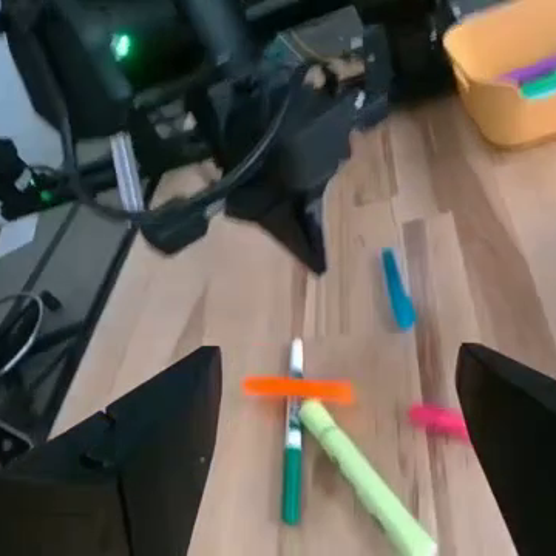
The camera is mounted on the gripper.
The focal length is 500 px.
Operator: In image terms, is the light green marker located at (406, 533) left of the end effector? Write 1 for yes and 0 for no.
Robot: 0
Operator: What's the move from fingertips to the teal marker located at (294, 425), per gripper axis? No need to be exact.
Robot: 1 cm left; 16 cm down; 18 cm forward.
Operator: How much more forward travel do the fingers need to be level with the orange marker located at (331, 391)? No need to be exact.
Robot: 21 cm.
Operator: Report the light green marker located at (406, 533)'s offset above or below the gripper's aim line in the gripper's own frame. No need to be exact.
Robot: 16 cm down.
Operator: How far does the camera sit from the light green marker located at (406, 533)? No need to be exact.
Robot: 26 cm.
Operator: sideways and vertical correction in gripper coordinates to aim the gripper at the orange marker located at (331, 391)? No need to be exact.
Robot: 1 cm right; 14 cm down.
